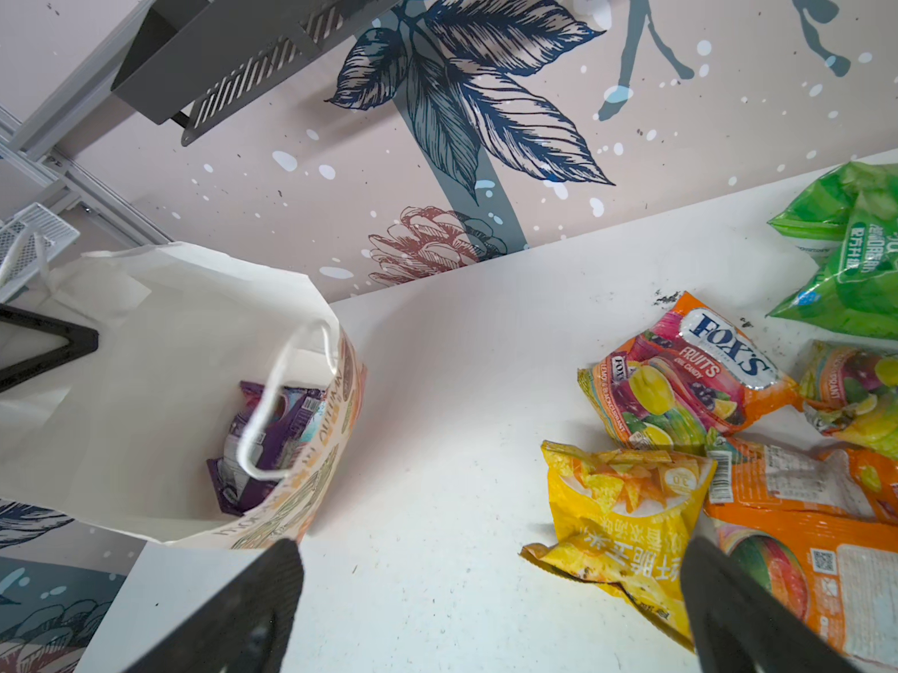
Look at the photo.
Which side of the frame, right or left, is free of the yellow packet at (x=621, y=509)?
Left.
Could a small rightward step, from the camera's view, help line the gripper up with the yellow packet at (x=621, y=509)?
Yes.
